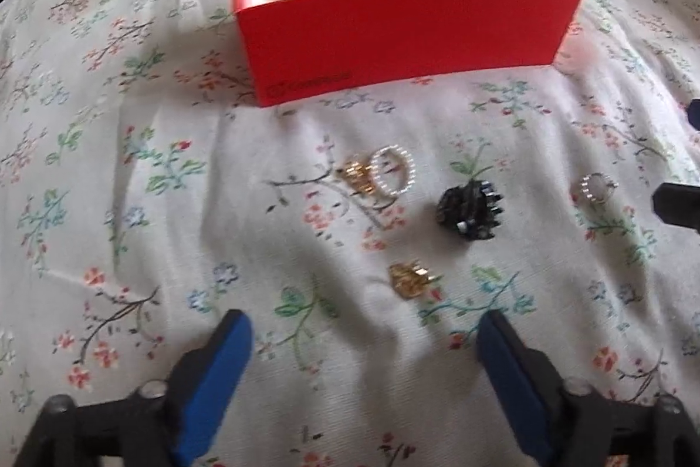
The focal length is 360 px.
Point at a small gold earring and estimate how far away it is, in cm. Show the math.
Position in the image: (411, 280)
Edges: (400, 263), (424, 291)
Size in pixels = √((424 − 400)² + (291 − 263)²) = 37 px
Actual size ≈ 1.4 cm
Depth = focal length × actual size / size in pixels = 360 × 1.4 / 37 = 13.6 cm
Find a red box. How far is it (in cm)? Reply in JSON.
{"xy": [323, 42], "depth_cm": 14.3}
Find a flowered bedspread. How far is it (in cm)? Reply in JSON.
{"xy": [105, 193], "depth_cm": 13.8}
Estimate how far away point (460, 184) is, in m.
0.147
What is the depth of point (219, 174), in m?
0.145
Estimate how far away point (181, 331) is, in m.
0.117
